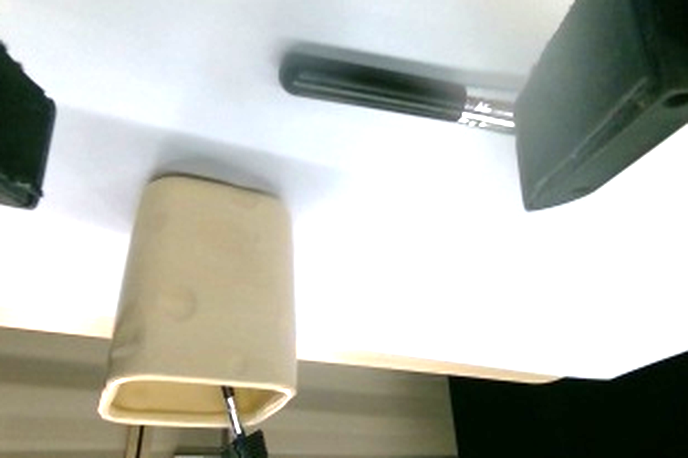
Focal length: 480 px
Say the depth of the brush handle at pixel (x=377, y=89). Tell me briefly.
0.199 metres.
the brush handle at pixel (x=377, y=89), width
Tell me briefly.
That'd be about 0.015 metres.
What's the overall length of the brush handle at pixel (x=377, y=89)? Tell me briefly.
It measures roughly 0.080 metres.
